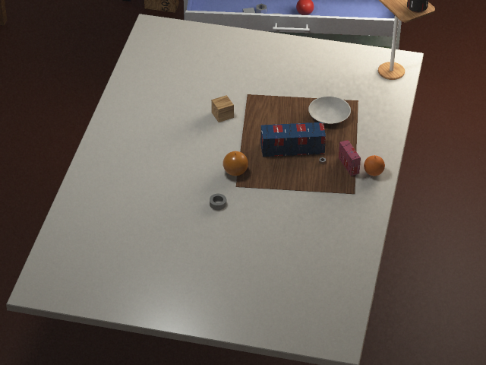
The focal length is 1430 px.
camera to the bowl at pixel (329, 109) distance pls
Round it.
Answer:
Close to 466 centimeters.
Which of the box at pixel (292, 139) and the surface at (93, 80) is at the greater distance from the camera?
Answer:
The surface at (93, 80), by depth.
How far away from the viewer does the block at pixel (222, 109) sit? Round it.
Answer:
It's 459 centimeters away.
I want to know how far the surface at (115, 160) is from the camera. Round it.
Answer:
It's about 448 centimeters away.
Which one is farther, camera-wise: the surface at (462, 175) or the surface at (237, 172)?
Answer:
The surface at (462, 175) is further.
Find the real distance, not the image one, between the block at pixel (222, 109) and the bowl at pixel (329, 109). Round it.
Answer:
It comes to 36 centimeters.
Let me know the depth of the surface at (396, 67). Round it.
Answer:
It's 482 centimeters away.
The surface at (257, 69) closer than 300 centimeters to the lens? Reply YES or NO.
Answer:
NO
